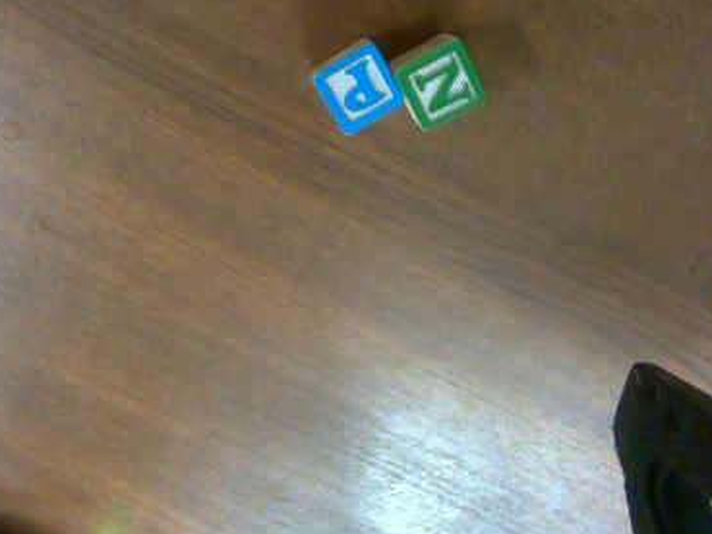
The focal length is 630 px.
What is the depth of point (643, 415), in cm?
8.5
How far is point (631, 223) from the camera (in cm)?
30.9
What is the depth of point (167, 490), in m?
0.383
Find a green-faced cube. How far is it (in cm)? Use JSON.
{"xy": [436, 76], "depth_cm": 26.4}
